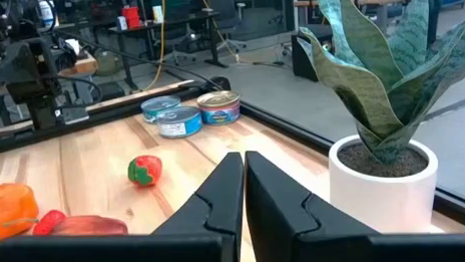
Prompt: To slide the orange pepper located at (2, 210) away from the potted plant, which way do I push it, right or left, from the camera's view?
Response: Left

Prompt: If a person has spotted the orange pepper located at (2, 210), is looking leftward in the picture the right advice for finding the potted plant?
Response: No

